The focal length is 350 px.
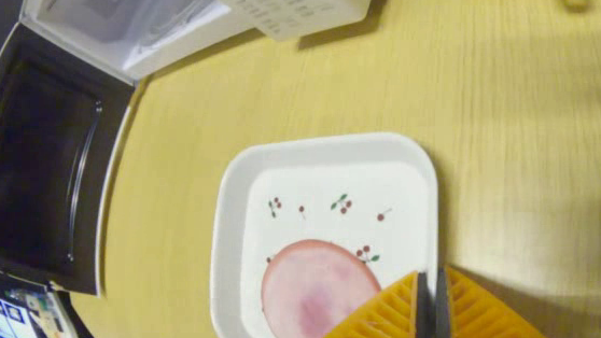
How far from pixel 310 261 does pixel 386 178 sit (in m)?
0.07

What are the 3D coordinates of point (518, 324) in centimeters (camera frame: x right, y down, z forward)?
(6.5, 6.1, 8.5)

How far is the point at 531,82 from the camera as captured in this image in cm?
13.5

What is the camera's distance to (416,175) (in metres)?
0.16

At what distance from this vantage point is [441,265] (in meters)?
0.14

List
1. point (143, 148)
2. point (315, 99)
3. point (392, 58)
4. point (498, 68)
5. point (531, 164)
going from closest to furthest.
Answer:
point (531, 164)
point (498, 68)
point (392, 58)
point (315, 99)
point (143, 148)

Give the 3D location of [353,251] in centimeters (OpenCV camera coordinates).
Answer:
(2.5, 4.8, 17.2)

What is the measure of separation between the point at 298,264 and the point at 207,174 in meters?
0.14

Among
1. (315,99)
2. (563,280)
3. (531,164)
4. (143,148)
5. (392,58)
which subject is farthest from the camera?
(143,148)

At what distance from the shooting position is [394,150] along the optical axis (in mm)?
164

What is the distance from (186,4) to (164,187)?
9.14 inches

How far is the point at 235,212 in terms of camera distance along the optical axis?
0.746 ft

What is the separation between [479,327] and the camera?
0.297 feet

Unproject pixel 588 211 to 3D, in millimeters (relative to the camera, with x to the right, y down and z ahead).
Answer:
(117, 24, 105)

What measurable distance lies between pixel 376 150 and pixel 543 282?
0.355 ft

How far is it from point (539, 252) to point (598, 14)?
0.494 feet

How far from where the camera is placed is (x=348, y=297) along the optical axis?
163 millimetres

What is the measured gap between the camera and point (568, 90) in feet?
0.40

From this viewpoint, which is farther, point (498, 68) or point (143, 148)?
point (143, 148)

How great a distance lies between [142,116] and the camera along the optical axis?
0.45 m

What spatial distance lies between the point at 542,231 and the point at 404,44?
148mm

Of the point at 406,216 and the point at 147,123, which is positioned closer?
the point at 406,216

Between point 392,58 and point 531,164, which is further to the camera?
point 392,58
